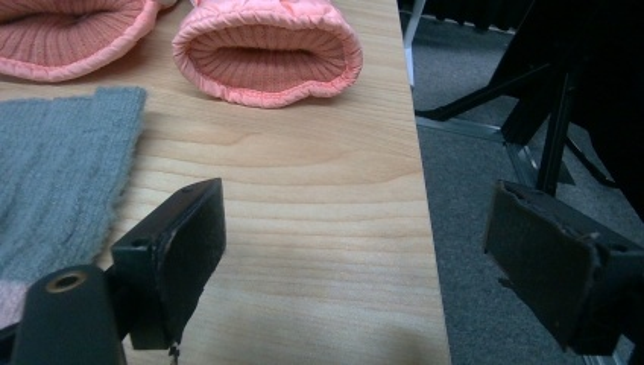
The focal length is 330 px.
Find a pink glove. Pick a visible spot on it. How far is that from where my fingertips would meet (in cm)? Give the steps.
Where the fingertips would meet: at (347, 201), depth ≈ 11.2 cm
Pink glove: at (266, 52), depth ≈ 17.8 cm
Ahead = object depth − fingertip depth = 17.8 − 11.2 = 6.6 cm
Right of the fingertips ≈ -3.8 cm
Down from the fingertips ≈ -7.7 cm
Distance = √(ahead² + right² + down²) = √(6.6² + (-3.8)² + (-7.7)²) = 10.8 cm
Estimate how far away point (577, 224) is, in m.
0.069
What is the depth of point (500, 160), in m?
1.167
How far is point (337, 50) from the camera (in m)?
0.179
